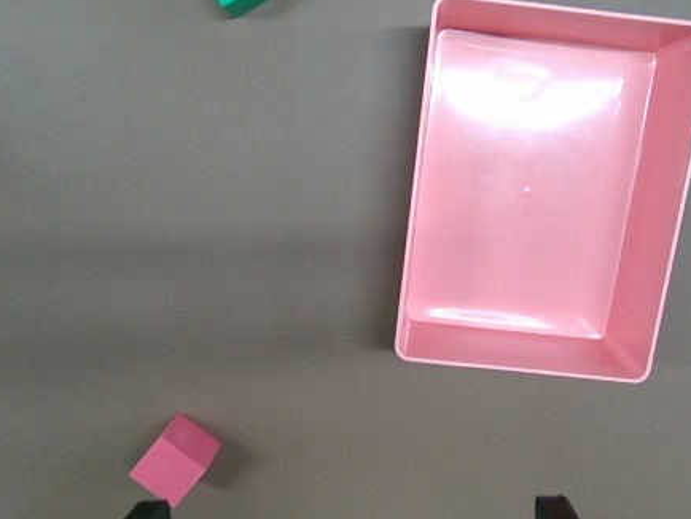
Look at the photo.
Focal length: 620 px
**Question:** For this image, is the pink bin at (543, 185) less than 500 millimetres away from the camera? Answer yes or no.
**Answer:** no

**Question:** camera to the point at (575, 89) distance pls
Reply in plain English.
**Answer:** I'd say 608 millimetres.

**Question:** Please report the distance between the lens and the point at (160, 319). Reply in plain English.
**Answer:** That's 699 millimetres.

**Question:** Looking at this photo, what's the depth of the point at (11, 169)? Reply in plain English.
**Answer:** I'd estimate 679 millimetres.

